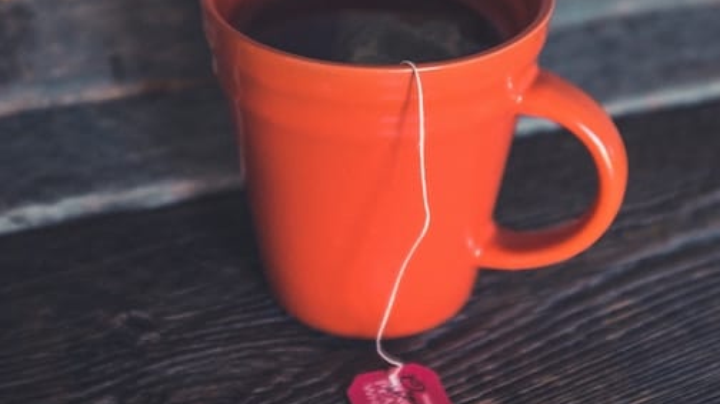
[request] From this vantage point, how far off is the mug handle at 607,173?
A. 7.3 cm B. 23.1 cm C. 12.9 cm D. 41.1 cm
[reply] D
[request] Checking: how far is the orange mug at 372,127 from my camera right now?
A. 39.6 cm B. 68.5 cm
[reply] A
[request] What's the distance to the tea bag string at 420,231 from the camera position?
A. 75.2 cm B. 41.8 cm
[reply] B
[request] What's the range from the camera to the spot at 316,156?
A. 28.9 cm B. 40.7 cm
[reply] B
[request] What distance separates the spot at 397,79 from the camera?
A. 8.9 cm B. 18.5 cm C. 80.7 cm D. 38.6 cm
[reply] D
